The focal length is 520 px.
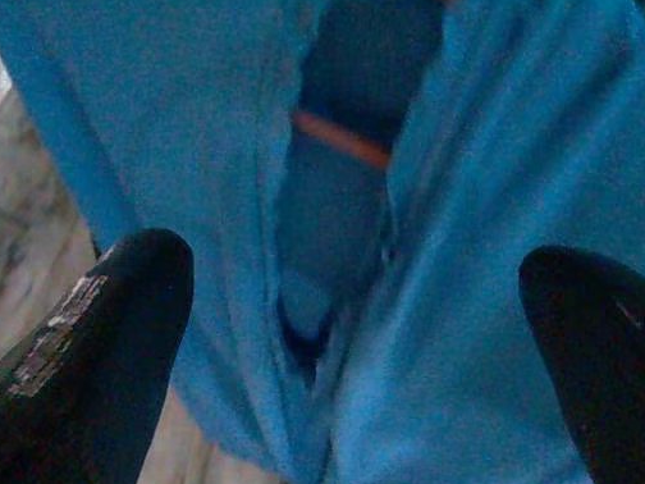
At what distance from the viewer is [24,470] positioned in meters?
0.053

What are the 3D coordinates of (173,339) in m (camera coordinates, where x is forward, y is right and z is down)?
(0.095, -0.027, 0.018)

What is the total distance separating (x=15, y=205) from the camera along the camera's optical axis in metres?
0.970

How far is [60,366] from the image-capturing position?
61 millimetres

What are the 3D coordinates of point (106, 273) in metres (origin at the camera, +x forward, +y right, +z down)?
(0.078, -0.032, 0.005)

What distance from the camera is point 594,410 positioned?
0.251 feet

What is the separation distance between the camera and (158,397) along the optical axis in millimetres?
87

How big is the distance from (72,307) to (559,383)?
76 mm

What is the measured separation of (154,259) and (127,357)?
0.76 inches

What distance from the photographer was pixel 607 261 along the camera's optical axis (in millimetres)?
87

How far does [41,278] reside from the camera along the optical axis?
0.904 metres

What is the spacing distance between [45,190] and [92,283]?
3.447 feet

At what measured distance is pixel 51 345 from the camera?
6.4cm

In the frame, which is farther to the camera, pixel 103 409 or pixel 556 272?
pixel 556 272

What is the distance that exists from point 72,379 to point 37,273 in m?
0.967

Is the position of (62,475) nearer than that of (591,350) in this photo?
Yes

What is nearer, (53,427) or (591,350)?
(53,427)

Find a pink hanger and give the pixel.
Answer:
(350, 140)
